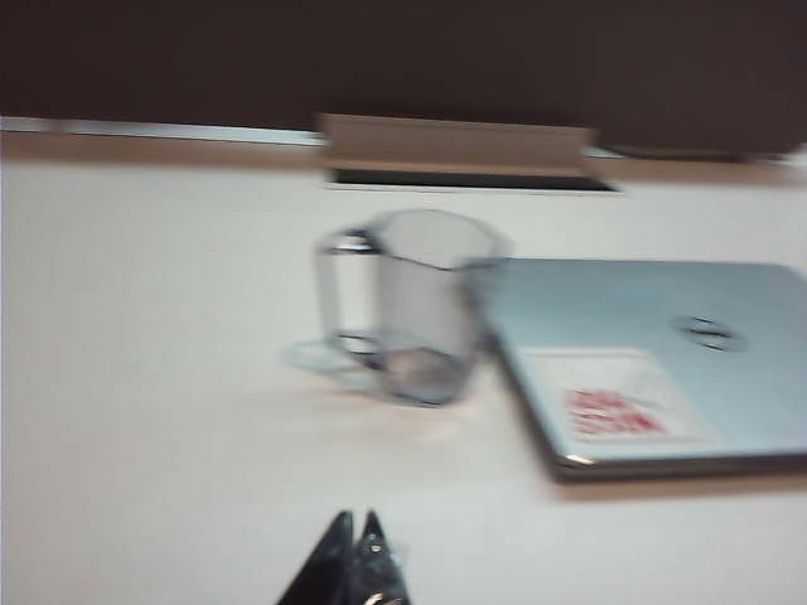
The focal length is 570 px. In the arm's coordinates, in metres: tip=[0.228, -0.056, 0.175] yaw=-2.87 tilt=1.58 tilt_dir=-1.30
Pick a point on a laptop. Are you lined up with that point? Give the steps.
Laptop: at (656, 359)
Going straight down, the gripper lands: below the picture
Offset right in the picture ≈ 0.181 m
Offset up in the picture ≈ 0.263 m
Picture right, in the arm's axes = (cos(yaw), sin(yaw)) = (cos(-2.87), sin(-2.87)) = (-0.963, -0.268)
Picture up, in the arm's axes = (-sin(yaw), cos(yaw)) = (0.268, -0.963)
Move = offset right * picture right + offset up * picture up = 0.181 * (-0.963, -0.268) + 0.263 * (0.268, -0.963) = (-0.104, -0.302) m
Goal = tip + move = (0.228, -0.056) + (-0.104, -0.302) = (0.124, -0.358) m
Distance to move = sqrt((-0.104)^2 + (-0.302)^2) = 0.319 m
Lined up (within 0.02 m)? 0.319 >= 0.02, so no
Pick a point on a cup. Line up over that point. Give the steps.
Cup: at (410, 309)
Going straight down, the gripper lands: below the picture
Offset right in the picture ≈ 0.011 m
Offset up in the picture ≈ 0.213 m
Picture right, in the arm's axes = (cos(yaw), sin(yaw)) = (cos(-2.87), sin(-2.87)) = (-0.963, -0.268)
Picture up, in the arm's axes = (-sin(yaw), cos(yaw)) = (0.268, -0.963)
Move = offset right * picture right + offset up * picture up = 0.011 * (-0.963, -0.268) + 0.213 * (0.268, -0.963) = (0.046, -0.208) m
Goal = tip + move = (0.228, -0.056) + (0.046, -0.208) = (0.274, -0.264) m
Distance to move = sqrt(0.046^2 + (-0.208)^2) = 0.213 m
Lined up to begin with (within 0.02 m)? 0.213 >= 0.02, so no
